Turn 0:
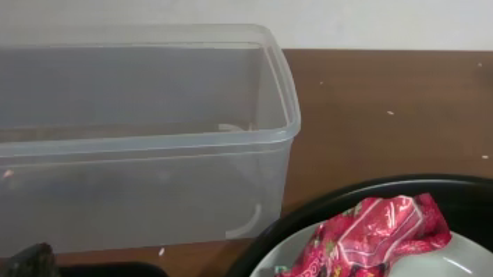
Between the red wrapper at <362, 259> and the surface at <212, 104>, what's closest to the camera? red wrapper at <362, 259>
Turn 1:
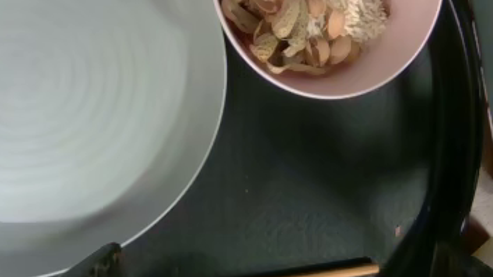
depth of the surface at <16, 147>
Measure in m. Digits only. 0.227
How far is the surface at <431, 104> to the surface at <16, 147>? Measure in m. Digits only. 0.239
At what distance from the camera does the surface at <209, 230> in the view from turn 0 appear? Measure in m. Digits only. 0.324
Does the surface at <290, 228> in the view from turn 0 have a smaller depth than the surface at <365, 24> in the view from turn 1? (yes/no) no
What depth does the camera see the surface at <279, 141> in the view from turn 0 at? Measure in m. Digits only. 0.269
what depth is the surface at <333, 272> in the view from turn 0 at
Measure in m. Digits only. 0.266
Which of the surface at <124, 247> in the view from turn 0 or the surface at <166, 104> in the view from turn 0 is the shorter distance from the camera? surface at <124, 247> in the view from turn 0
